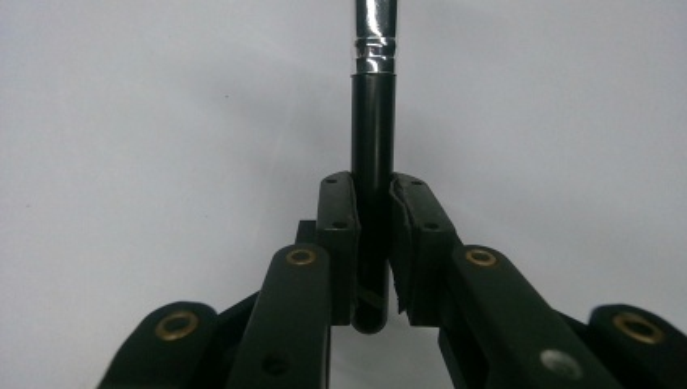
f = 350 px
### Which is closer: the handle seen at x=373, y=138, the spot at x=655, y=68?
the handle seen at x=373, y=138

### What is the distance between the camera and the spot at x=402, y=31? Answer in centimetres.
~17.3 cm

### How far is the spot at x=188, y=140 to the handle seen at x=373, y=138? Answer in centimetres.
~9.9 cm

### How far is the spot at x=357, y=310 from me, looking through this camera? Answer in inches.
~3.6 in

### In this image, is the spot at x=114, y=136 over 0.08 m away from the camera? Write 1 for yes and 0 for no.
1

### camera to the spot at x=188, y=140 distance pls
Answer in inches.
~5.9 in

